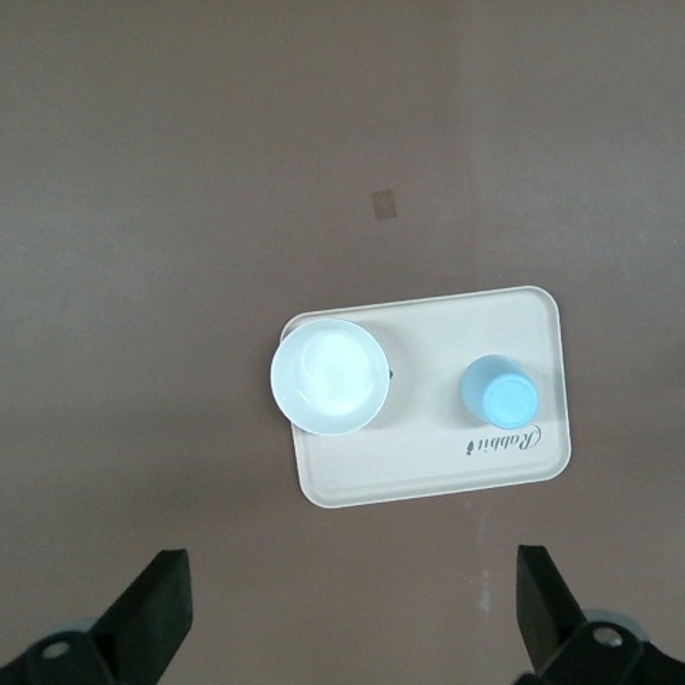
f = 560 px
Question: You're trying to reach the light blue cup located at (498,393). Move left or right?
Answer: Right.

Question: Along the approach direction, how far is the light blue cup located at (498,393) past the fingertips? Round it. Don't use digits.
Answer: Thirty-seven centimetres.

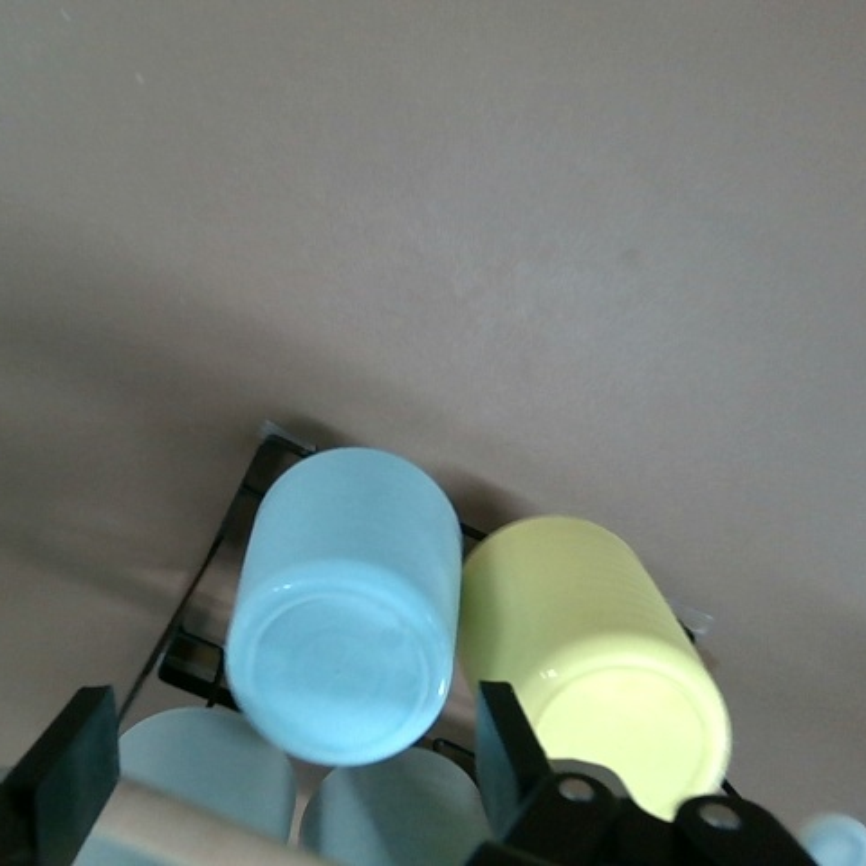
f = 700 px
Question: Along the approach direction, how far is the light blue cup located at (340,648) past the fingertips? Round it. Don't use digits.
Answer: Three centimetres.

